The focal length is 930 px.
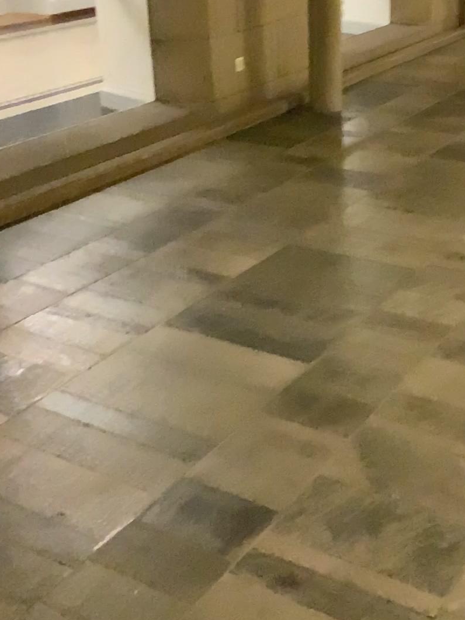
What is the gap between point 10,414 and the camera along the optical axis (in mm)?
2772

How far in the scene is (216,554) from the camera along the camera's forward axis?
2.18 m

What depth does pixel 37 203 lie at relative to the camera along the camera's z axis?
4414 millimetres

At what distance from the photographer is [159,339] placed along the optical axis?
3.16m

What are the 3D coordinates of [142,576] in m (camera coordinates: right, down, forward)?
(-0.20, 0.58, 2.12)

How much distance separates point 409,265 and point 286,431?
1.25 meters

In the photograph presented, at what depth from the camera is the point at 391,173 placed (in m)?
4.69

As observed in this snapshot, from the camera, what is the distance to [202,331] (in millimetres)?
3209

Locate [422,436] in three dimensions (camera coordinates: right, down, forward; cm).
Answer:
(52, 35, 257)

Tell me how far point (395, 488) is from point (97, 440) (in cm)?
83

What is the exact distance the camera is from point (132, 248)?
12.9ft

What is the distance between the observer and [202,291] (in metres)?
3.50

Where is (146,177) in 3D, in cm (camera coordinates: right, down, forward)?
(-45, -68, 479)

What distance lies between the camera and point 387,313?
326 cm
